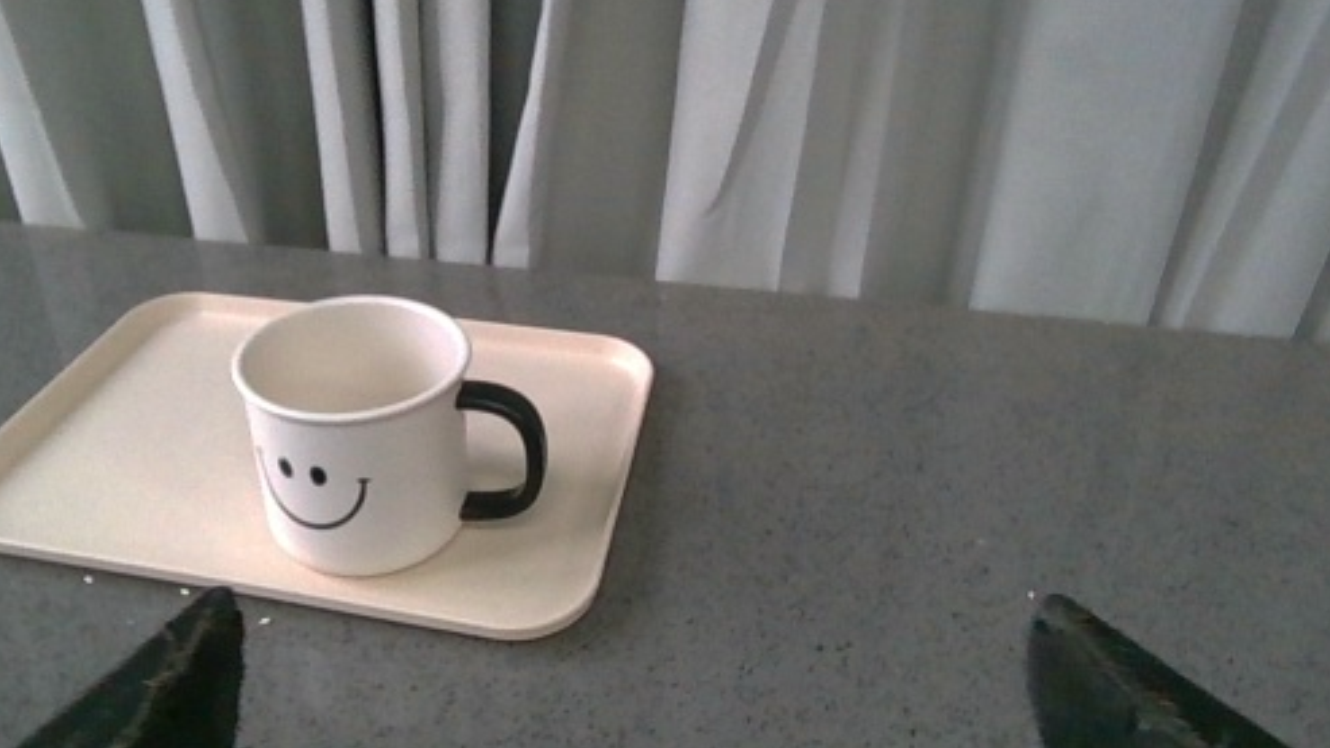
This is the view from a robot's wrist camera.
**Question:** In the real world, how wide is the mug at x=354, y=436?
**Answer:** 0.105 metres

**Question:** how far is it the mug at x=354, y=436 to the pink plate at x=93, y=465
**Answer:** 0.192 metres

